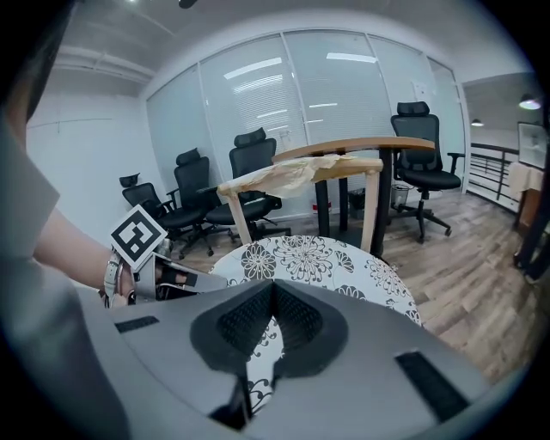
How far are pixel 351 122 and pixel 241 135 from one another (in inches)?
46.79

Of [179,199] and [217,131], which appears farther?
[179,199]

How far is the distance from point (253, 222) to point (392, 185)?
1694 mm

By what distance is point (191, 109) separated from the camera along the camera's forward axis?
1178 millimetres

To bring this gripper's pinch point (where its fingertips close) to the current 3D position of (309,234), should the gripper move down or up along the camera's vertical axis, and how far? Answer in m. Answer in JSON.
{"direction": "down", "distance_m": 0.110}

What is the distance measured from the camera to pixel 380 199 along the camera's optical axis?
2.204 feet

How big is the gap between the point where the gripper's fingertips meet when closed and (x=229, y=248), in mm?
1300

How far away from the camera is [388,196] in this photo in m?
0.637

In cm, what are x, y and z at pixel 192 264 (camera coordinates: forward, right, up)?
(114.7, -84.7, -47.6)

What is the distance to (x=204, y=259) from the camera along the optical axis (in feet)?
3.873

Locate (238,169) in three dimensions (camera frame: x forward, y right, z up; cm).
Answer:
(124.7, -38.2, 48.9)

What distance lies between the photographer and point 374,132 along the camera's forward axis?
3.555 ft

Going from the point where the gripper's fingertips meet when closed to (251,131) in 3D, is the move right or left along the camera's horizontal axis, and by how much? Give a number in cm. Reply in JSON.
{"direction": "left", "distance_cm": 26.7}

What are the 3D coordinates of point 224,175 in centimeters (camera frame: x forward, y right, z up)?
(151.0, -63.9, 52.3)

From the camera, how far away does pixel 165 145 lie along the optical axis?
139.2 centimetres

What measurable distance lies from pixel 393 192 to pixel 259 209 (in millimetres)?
1650

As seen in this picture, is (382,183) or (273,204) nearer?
(382,183)

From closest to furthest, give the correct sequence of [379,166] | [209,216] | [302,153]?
[379,166] → [302,153] → [209,216]

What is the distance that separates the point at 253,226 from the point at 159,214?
5.067ft

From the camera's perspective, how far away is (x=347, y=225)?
120.7 centimetres

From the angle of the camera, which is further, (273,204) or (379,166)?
(273,204)

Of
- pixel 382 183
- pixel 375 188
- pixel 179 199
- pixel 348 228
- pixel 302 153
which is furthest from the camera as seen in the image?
pixel 179 199

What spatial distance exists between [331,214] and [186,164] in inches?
74.64

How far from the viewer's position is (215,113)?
1.197m

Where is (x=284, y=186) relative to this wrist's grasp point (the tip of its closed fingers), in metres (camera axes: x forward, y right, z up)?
(0.214, 0.029, 0.131)

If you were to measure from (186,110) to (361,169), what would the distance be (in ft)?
6.789

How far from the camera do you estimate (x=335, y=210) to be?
1505 millimetres
